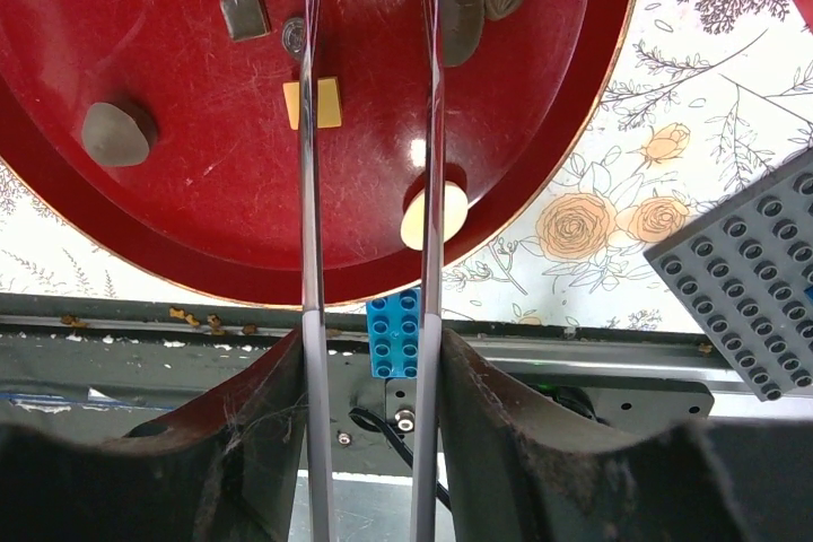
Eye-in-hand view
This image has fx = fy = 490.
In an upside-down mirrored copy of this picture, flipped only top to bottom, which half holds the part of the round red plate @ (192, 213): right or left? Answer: Left
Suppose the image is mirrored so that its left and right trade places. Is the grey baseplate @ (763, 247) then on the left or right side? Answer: Left
